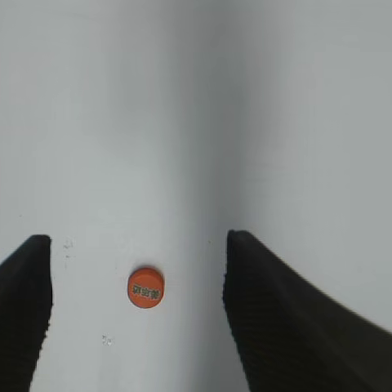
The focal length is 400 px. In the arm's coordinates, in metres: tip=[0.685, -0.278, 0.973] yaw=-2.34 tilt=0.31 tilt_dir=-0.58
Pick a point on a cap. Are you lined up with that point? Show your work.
Cap: at (146, 288)
Where the gripper would land: (149, 183)
Error right in the image ≈ -0.001 m
Error up in the image ≈ -0.081 m
Image right, in the arm's axes = (cos(yaw), sin(yaw)) = (cos(-2.34), sin(-2.34)) = (-0.696, -0.718)
Image up, in the arm's axes = (-sin(yaw), cos(yaw)) = (0.718, -0.696)
Move = error right × image right + error up × image up = -0.001 × (-0.696, -0.718) + (-0.081) × (0.718, -0.696) = (-0.057, 0.057) m
Goal = tip + move = (0.685, -0.278) + (-0.057, 0.057) = (0.628, -0.221) m
Length of the move = √((-0.057)² + 0.057²) = 0.081 m
Lined up (within 0.02 m)? 0.081 ≥ 0.02, so no
